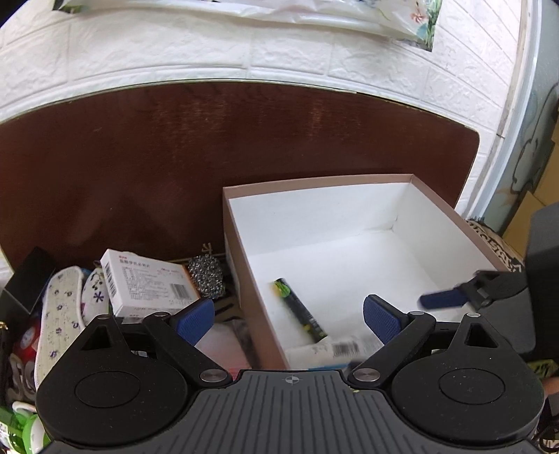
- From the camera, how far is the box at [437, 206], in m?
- 0.349 m.
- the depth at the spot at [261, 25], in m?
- 0.213 m.
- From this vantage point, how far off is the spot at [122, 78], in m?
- 0.189 m.
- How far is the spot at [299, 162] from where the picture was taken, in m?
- 0.314 m.
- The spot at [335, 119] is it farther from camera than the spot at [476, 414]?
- Yes.
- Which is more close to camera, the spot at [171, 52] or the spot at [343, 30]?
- The spot at [171, 52].
